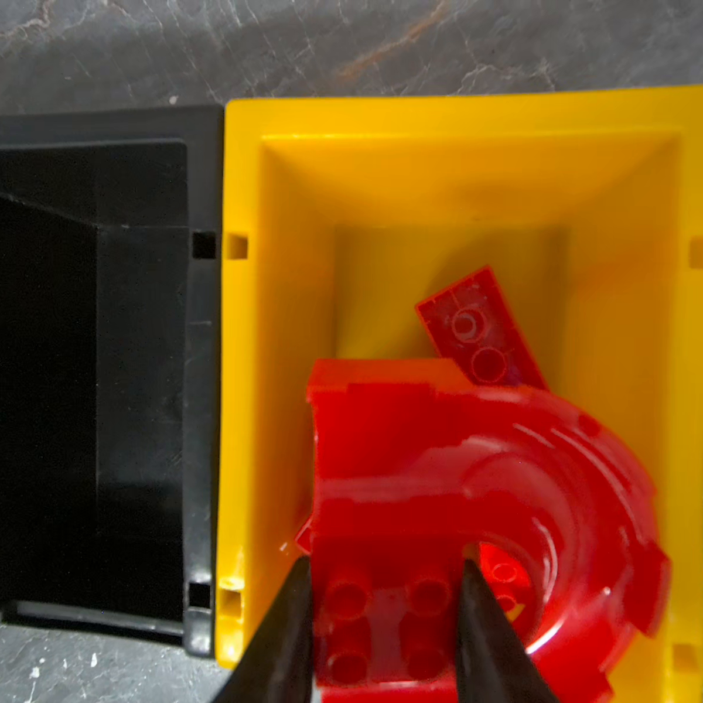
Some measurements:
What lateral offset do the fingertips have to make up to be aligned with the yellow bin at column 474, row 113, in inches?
0.9 inches to the right
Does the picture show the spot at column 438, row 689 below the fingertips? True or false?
True
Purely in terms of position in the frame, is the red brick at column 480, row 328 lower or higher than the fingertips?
Higher
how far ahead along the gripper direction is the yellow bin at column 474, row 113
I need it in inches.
1.8 inches
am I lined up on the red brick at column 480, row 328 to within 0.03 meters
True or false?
False
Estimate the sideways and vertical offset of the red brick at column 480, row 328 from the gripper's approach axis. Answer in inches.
1.5 inches to the right; 1.1 inches up
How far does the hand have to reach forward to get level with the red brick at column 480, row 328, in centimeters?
7.3 centimeters
